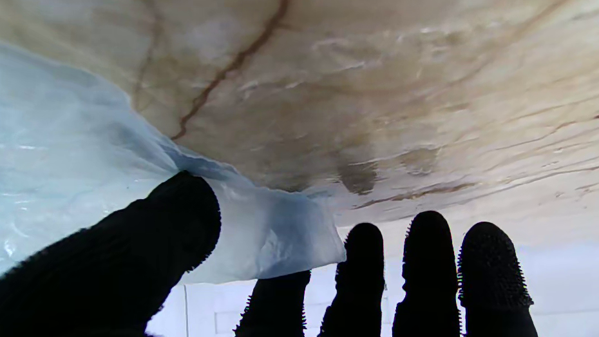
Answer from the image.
- camera range to the spot at pixel <191, 218>: 3 inches.
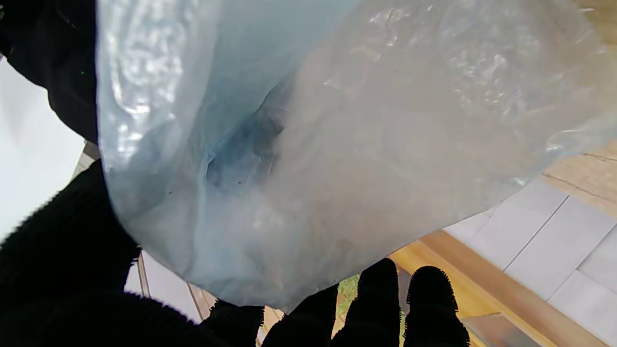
- camera range to the spot at pixel <595, 165>: 10 inches.
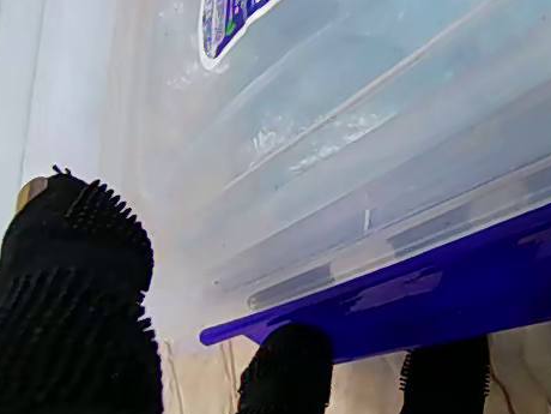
- camera range to the spot at pixel <24, 77>: 19 inches.
